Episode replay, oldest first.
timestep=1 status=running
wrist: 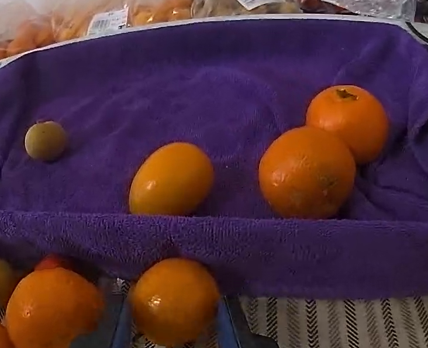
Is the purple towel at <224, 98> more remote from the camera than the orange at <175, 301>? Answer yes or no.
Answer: yes
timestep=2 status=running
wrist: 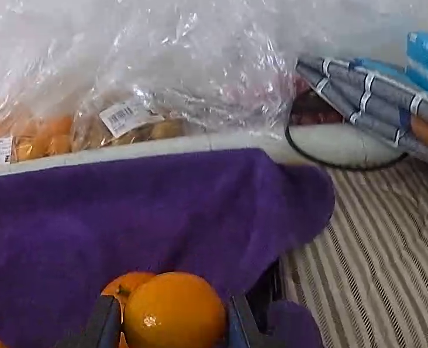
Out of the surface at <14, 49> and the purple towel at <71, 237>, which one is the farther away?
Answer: the surface at <14, 49>
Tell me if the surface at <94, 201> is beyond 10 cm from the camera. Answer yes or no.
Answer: yes
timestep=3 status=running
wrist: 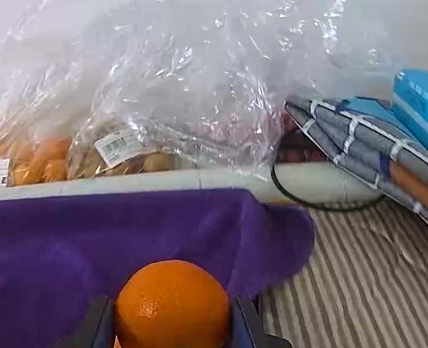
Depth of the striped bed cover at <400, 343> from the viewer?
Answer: 18.2 cm
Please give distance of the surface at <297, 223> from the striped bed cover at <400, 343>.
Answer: 11.1 cm
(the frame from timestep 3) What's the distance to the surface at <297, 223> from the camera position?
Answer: 25.0 cm
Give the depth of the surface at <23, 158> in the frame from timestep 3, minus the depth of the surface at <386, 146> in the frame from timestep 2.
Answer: 9.5 cm
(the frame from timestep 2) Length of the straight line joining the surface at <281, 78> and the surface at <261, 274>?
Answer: 16.0 cm
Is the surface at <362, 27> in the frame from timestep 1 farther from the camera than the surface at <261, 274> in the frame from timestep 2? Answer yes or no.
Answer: yes
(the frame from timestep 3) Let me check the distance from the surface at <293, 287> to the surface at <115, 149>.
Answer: 21.2 cm
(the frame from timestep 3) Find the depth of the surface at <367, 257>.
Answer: 24.8 cm
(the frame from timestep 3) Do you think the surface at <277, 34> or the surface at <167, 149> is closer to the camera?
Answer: the surface at <277, 34>
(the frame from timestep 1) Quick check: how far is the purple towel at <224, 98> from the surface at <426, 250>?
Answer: 16.5 cm
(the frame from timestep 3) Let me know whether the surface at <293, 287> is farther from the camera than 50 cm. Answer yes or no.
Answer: no
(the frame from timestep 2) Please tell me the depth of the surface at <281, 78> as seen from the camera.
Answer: 26.5 cm
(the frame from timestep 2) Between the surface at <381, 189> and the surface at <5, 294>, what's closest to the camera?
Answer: the surface at <5, 294>
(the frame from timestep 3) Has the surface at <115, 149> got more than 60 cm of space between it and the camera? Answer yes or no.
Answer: no
